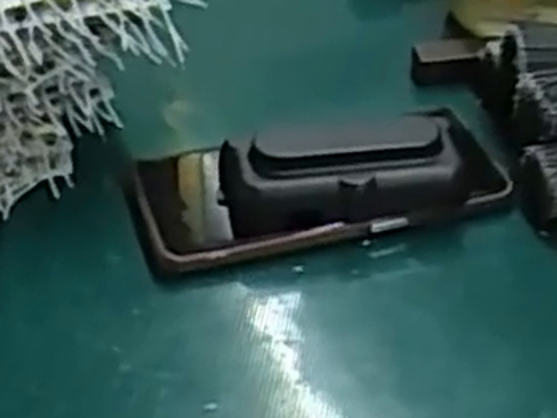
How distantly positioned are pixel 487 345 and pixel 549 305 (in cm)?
3.5

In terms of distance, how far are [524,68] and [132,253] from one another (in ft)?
0.649

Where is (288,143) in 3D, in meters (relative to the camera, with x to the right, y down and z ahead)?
(0.005, -0.028, 0.449)

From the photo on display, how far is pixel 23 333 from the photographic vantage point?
1.368 ft

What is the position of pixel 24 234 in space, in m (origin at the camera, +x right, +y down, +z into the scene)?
(-0.109, 0.011, 0.462)

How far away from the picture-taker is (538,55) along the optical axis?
0.478m

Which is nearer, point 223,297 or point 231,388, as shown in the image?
point 231,388

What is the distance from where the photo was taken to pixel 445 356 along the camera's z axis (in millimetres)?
405

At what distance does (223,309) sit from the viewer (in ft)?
1.381

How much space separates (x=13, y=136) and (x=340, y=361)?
0.603 ft

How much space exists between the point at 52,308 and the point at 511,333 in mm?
184

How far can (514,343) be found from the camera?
0.407 meters

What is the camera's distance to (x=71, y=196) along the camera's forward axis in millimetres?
476

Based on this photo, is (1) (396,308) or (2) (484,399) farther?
(1) (396,308)

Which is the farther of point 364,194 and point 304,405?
point 364,194

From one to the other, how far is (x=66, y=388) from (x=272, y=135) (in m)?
0.136

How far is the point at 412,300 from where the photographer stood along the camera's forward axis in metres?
0.434

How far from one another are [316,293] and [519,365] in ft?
0.291

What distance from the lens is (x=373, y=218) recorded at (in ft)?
1.473

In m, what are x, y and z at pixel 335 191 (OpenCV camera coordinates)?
(0.024, -0.007, 0.443)

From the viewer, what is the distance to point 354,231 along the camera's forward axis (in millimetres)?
449
